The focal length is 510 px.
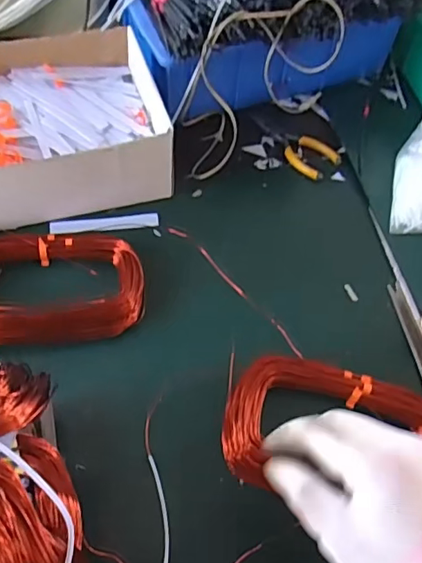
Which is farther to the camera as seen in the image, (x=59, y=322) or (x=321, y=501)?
(x=59, y=322)

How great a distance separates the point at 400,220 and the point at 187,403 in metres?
0.30

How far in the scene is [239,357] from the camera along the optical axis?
17.44 inches

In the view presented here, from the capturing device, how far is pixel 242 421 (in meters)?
0.41

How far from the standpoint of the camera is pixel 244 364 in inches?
17.24

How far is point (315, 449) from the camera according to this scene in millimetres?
271

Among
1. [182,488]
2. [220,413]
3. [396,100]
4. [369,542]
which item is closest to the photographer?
[369,542]

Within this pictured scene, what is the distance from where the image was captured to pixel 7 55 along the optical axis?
58.1 centimetres

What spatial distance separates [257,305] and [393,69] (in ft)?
1.33

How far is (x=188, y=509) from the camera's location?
37.0 cm

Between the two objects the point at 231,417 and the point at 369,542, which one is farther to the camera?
the point at 231,417

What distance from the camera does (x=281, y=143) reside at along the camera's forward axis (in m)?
0.63

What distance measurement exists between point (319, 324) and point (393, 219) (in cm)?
15.4

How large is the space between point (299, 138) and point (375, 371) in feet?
0.96

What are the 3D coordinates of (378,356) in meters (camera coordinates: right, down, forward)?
(0.153, 0.071, 0.475)

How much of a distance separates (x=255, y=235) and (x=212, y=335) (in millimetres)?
128

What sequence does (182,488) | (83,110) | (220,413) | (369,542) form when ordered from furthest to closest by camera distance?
(83,110) → (220,413) → (182,488) → (369,542)

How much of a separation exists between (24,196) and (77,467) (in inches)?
10.85

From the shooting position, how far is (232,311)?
1.570 ft

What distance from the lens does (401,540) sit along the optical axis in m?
0.24

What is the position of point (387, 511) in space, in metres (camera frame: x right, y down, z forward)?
(0.088, 0.115, 0.245)

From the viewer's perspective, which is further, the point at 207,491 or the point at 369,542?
the point at 207,491

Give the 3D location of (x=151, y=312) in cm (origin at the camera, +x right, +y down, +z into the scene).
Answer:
(-5.6, 3.1, 47.6)
